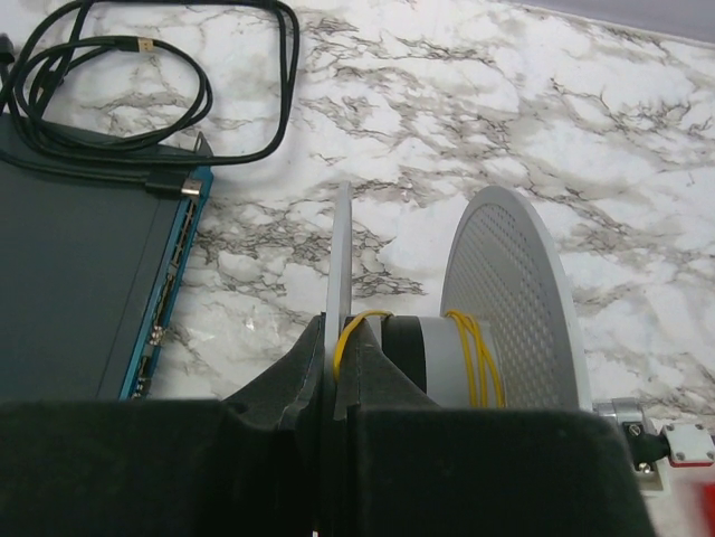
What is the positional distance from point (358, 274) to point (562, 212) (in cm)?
20.6

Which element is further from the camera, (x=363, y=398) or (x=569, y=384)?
(x=569, y=384)

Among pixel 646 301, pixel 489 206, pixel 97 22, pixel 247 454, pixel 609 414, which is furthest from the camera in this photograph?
pixel 97 22

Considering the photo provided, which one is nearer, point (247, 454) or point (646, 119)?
point (247, 454)

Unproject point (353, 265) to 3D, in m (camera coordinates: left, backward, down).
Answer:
(0.006, -0.393, -0.007)

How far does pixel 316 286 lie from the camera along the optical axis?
15.20 inches

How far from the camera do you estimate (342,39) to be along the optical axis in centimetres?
44.2

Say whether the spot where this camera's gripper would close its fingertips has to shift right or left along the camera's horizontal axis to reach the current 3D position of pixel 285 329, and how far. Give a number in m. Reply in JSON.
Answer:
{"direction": "left", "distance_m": 0.058}

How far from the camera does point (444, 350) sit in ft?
0.588

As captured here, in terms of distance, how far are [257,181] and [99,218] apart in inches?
5.24

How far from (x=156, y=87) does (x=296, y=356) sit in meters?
0.412

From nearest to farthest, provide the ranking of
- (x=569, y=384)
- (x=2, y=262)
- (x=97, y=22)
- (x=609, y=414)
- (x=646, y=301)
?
1. (x=569, y=384)
2. (x=609, y=414)
3. (x=2, y=262)
4. (x=646, y=301)
5. (x=97, y=22)

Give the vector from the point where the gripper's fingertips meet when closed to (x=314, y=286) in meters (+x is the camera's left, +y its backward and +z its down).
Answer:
(0.034, -0.237, -0.007)

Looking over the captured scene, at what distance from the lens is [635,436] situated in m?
0.230

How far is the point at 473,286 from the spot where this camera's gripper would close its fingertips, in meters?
0.086

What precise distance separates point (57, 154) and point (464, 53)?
1.262 feet

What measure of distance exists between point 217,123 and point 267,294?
173 millimetres

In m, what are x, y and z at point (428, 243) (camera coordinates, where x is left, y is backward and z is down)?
(-0.062, -0.401, -0.028)

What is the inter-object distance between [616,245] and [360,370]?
401 millimetres

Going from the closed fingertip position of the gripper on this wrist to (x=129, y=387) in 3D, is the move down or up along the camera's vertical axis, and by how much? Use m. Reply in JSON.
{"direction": "down", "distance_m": 0.065}

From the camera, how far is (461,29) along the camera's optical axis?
45.4cm

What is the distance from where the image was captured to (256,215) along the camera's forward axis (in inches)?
15.62

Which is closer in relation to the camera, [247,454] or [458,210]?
[247,454]

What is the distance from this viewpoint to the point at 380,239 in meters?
0.399

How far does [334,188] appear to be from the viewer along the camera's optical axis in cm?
40.8

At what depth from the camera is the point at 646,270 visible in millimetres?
408

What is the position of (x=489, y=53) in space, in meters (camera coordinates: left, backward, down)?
(-0.134, -0.449, -0.228)
